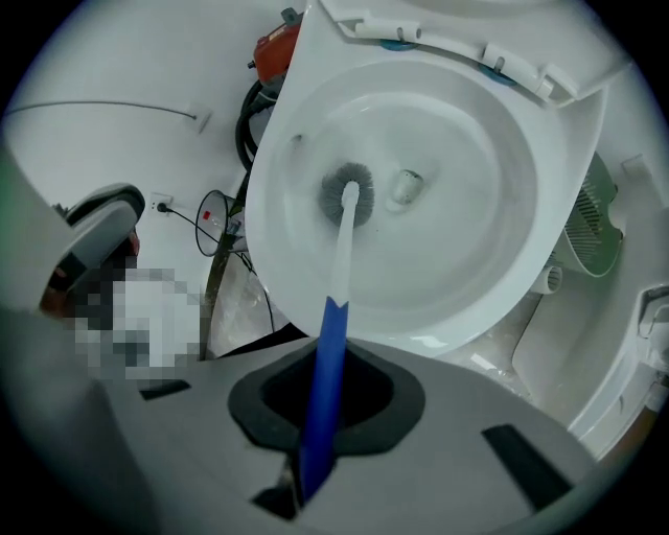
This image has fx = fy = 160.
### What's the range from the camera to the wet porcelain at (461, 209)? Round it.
roughly 20 centimeters

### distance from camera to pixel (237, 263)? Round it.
roughly 80 centimeters

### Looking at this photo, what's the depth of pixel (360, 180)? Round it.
roughly 24 centimeters

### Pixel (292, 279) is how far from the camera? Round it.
roughly 20 centimeters

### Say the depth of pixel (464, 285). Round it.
roughly 15 centimeters

